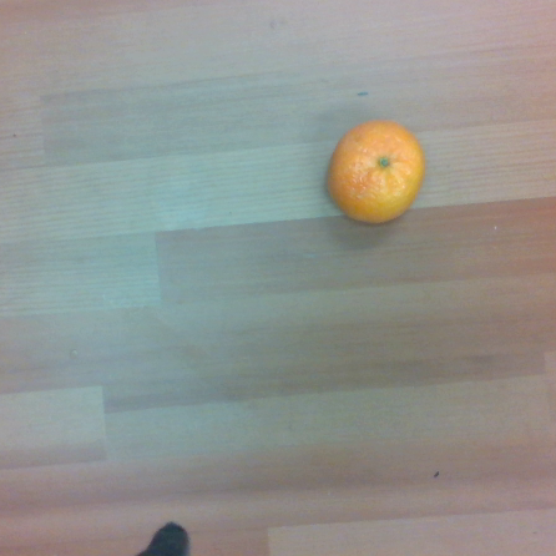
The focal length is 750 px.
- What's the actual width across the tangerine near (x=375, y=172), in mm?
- About 50 mm.
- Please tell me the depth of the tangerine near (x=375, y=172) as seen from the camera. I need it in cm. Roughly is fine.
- Maybe 39 cm.
